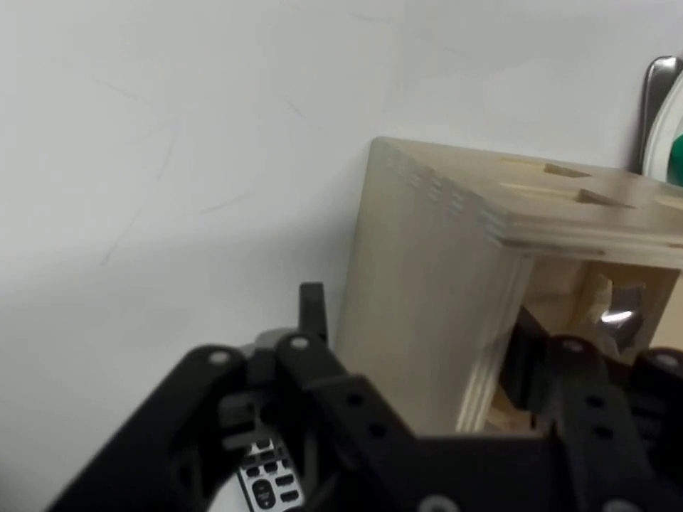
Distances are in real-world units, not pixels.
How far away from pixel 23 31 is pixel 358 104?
154mm

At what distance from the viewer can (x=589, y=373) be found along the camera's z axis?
0.113 metres

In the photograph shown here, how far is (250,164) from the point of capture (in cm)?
25.9

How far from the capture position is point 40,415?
11.03 inches

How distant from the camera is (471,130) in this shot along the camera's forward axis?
0.278 m

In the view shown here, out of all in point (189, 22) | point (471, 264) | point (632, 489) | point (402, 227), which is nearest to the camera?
point (632, 489)

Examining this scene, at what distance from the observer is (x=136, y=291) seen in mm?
269

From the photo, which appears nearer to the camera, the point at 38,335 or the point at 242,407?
the point at 242,407

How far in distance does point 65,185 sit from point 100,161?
0.071 feet

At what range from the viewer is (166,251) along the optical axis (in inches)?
10.44

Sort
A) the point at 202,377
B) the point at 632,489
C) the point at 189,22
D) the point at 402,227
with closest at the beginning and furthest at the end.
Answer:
the point at 632,489, the point at 202,377, the point at 402,227, the point at 189,22

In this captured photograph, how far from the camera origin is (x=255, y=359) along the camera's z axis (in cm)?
12.5

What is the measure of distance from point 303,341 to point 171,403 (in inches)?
1.40

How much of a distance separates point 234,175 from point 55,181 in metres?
0.086

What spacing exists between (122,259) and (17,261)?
0.050m

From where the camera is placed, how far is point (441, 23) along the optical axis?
0.256 meters

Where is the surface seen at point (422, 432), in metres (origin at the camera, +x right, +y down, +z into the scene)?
(0.027, 0.059, 0.177)

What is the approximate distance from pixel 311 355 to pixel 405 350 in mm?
85

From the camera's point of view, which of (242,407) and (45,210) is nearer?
(242,407)

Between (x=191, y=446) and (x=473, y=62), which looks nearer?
(x=191, y=446)

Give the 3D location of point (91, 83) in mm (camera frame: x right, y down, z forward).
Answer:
(-115, -79, 232)

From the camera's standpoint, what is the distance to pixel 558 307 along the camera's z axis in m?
0.307

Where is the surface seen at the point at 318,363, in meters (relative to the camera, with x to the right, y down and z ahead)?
(-0.005, 0.024, 0.116)
